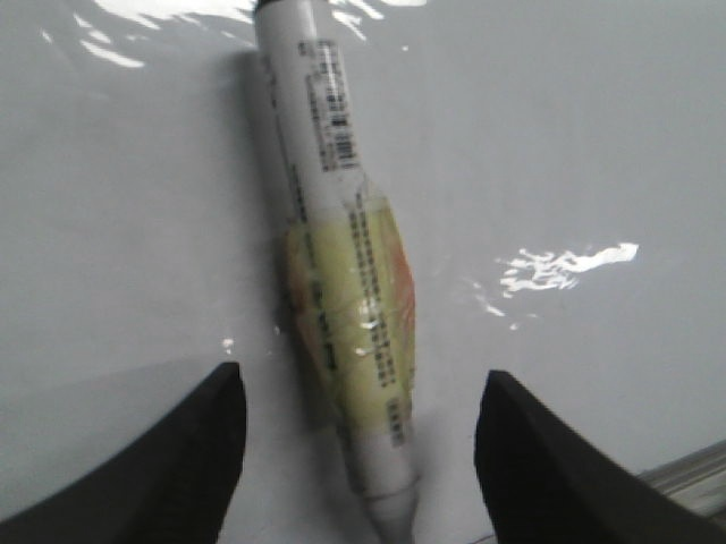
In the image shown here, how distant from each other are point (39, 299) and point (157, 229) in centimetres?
2.7

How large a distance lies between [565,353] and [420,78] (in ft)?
0.29

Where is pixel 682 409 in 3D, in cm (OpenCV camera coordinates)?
(10.3, 5.2, 18.3)

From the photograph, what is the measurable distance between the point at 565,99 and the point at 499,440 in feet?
0.35

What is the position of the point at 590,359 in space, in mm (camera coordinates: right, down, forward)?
(68, 33, 169)

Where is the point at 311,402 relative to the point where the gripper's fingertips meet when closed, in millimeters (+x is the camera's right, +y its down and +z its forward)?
(-12, 4, 20)

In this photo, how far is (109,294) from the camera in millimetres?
120

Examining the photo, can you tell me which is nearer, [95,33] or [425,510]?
[95,33]

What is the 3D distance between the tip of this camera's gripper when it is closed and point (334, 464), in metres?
0.03

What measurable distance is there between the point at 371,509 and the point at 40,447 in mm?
69

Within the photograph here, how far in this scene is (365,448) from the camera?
11.3cm

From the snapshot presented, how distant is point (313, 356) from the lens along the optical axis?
0.383 ft

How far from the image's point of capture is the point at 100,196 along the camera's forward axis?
11.9 centimetres

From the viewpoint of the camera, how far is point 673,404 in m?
0.18

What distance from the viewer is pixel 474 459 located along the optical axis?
116mm

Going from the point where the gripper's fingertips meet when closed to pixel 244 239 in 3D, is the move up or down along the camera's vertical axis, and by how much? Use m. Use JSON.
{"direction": "up", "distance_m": 0.035}

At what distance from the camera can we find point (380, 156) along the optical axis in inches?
5.67

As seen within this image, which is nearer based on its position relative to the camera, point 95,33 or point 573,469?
point 573,469

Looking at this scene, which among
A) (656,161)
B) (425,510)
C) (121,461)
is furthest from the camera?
(656,161)

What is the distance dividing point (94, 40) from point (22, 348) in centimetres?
6.5

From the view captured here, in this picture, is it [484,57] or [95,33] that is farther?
[484,57]

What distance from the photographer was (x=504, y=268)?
6.22 inches

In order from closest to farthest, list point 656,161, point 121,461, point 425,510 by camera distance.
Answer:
point 121,461 → point 425,510 → point 656,161

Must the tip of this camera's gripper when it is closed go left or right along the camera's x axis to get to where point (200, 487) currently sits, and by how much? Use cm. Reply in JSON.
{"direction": "left", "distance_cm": 2.4}

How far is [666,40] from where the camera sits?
181mm

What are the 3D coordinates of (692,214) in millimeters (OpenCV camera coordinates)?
(108, -11, 185)

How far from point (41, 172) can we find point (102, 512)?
7.8 cm
